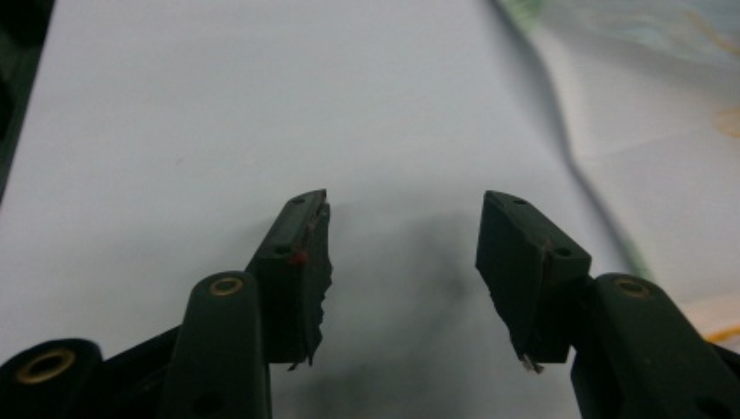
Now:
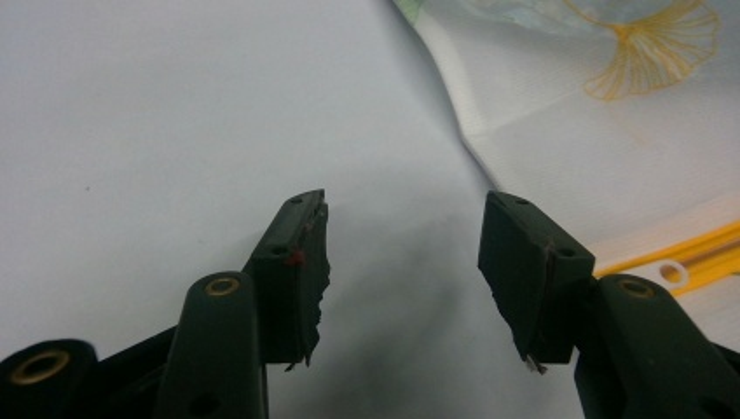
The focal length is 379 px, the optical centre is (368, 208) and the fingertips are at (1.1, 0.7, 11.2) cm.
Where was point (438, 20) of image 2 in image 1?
[554, 32]
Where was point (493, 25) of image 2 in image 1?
[615, 42]
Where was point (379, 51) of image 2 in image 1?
[484, 58]
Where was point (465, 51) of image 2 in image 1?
[582, 67]
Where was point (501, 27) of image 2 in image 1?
[625, 45]
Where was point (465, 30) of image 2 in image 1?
[583, 45]
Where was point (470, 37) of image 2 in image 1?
[589, 53]
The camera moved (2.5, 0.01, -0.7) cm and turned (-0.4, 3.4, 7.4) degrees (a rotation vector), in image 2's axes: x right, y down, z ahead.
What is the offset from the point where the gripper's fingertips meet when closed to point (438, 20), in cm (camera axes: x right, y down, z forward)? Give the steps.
Same point in image 1: (554, 32)
Lens distortion: small
With the camera's turn undone = (554, 32) rotated by (0.4, -3.4, -7.4) degrees = (504, 13)
Parallax in x = 504 - 438 = 66 px
Pixels from centre = 504 - 368 = 136 px
Depth = (focal length * move right - pixels from centre * move ahead) / parallax = (379 * 2.5 - 136 * (-0.7)) / 66 = (947.5 - (-95.2)) / 66 = 1042.7 / 66 = 15.8 cm
Right of the camera = (x - centre x) * depth / focal length = (438 - 368) * 15.8 / 379 = 2.9 cm
Down from the camera = (y - centre y) * depth / focal length = (20 - 208) * 15.8 / 379 = -7.8 cm
From the fingertips = (right, down, depth) - fingertips = (2.9, -7.8, 15.8) - (1.1, 0.7, 11.2) = (1.8, -8.5, 4.6) cm
Between the fingers? no
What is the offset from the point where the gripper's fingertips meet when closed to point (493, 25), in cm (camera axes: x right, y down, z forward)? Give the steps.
Same point in image 1: (615, 42)
Lens distortion: small
With the camera's turn undone = (615, 42) rotated by (0.4, -3.4, -7.4) degrees = (562, 16)
Parallax in x = 562 - 493 = 69 px
Pixels from centre = 562 - 368 = 194 px
Depth = (focal length * move right - pixels from centre * move ahead) / parallax = (379 * 2.5 - 194 * (-0.7)) / 69 = (947.5 - (-135.8)) / 69 = 1083.3 / 69 = 15.7 cm
Right of the camera = (x - centre x) * depth / focal length = (493 - 368) * 15.7 / 379 = 5.2 cm
Down from the camera = (y - centre y) * depth / focal length = (25 - 208) * 15.7 / 379 = -7.6 cm
From the fingertips = (right, down, depth) - fingertips = (5.2, -7.6, 15.7) - (1.1, 0.7, 11.2) = (4.1, -8.3, 4.5) cm
Between the fingers? no
